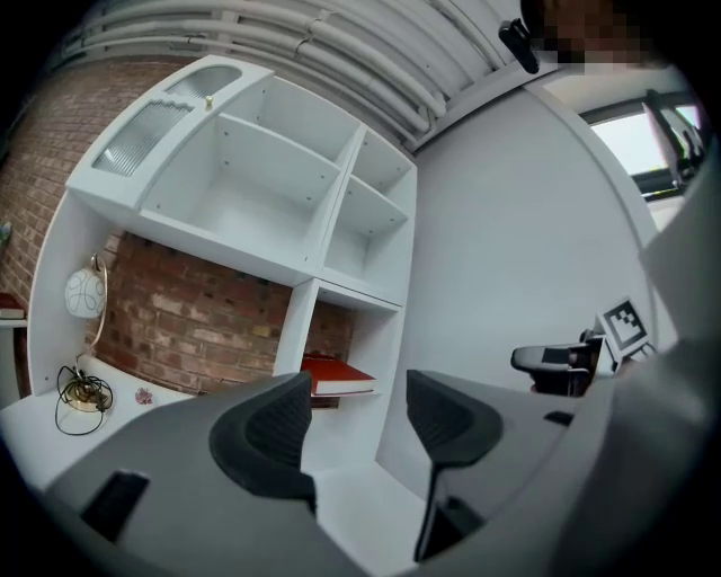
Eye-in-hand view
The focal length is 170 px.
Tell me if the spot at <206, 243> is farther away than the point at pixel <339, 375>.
No.
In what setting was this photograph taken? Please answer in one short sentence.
The photograph shows an indoor room with a white shelving and desk unit standing against a brick wall.
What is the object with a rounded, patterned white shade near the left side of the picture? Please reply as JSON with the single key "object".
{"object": "lamp"}
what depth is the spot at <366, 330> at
Approximately 59.9 cm.
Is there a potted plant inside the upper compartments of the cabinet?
No, they are empty.
